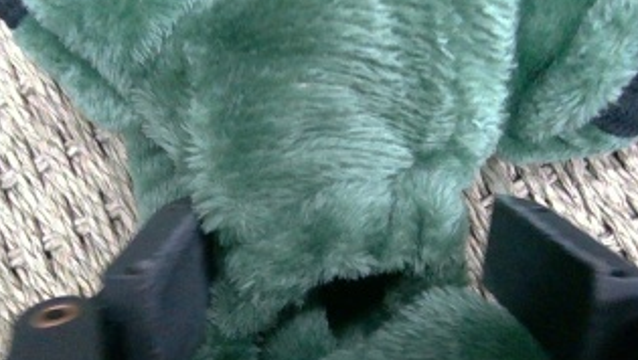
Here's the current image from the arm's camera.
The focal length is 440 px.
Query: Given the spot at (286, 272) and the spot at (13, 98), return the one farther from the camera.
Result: spot at (13, 98)
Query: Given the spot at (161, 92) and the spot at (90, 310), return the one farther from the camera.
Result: spot at (161, 92)
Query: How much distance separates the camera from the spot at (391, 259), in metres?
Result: 0.078
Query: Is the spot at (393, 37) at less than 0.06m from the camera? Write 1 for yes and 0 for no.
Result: 0
